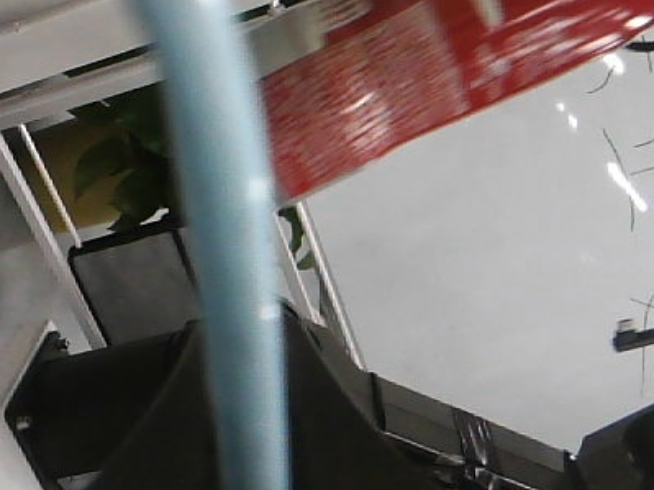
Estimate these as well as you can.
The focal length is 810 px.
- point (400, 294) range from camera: 118.3cm
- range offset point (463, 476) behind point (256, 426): 42.8cm
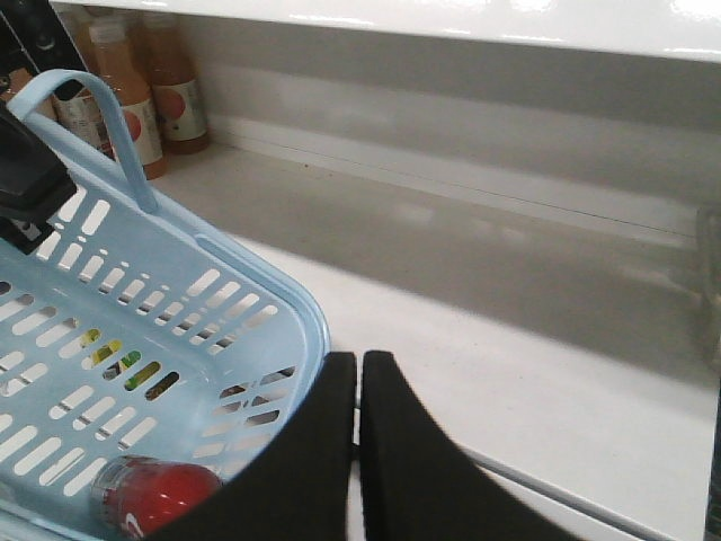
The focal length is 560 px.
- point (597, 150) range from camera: 56.6cm
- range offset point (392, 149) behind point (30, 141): 48.6cm
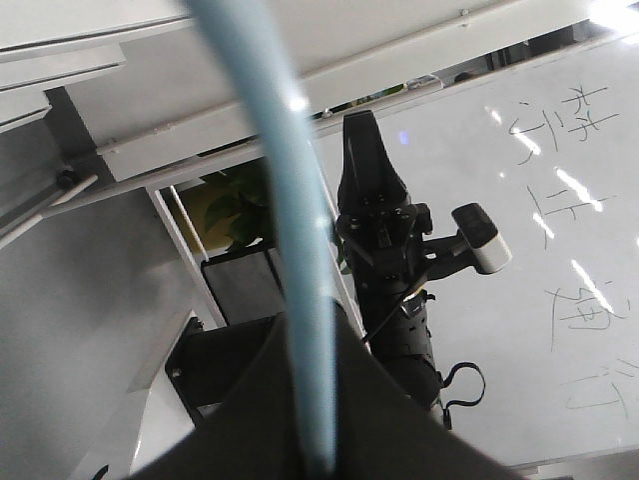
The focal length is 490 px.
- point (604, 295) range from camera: 111.2cm
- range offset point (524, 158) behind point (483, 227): 63.8cm
